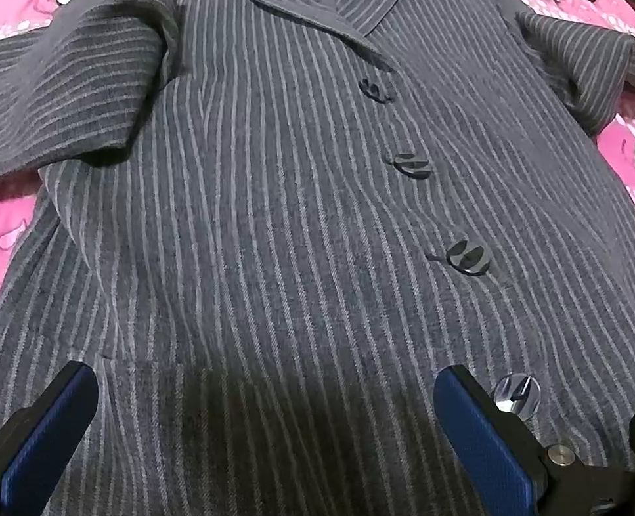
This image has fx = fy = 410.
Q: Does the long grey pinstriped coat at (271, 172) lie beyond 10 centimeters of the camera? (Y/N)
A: Y
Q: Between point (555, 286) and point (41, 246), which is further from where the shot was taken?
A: Point (555, 286)
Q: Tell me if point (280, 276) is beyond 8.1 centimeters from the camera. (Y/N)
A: Y
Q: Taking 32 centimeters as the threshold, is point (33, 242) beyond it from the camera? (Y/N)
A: N
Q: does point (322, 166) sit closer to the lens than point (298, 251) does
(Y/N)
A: N
